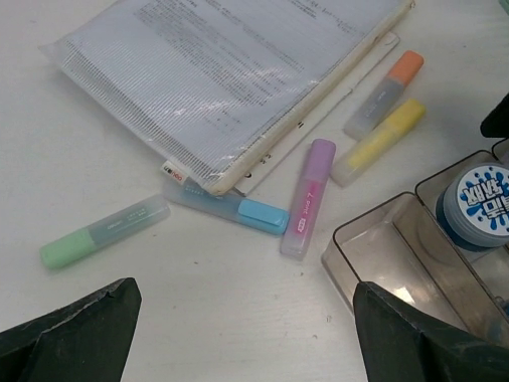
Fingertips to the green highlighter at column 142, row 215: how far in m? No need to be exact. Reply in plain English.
The gap is 0.24 m.
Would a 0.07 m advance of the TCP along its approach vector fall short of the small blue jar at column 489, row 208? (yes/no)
Yes.
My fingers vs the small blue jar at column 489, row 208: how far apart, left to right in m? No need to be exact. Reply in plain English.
Looks like 0.18 m right.
